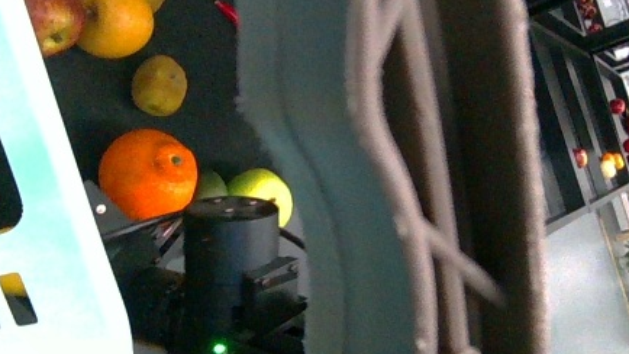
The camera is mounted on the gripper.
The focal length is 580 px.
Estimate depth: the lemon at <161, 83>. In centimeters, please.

59.0 cm

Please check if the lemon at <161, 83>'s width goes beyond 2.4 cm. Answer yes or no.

yes

